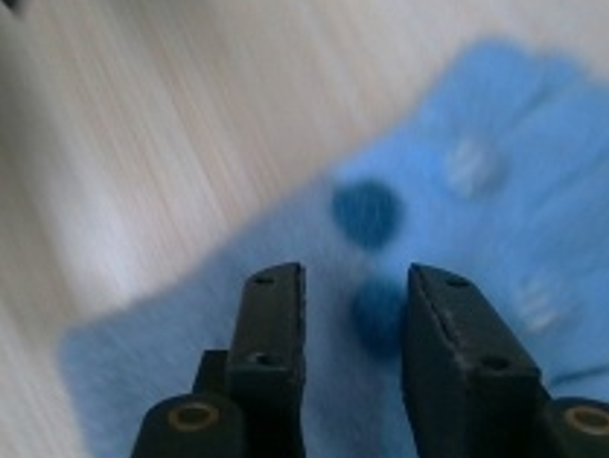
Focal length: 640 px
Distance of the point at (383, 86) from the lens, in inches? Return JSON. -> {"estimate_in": 5.9}
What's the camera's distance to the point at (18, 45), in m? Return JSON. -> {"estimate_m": 0.161}
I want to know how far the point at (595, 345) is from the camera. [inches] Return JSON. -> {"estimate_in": 4.5}
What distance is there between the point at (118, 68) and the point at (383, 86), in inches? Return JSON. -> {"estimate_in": 2.6}
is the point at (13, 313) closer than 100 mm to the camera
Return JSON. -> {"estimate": false}
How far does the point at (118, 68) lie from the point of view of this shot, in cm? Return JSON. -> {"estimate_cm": 15.7}
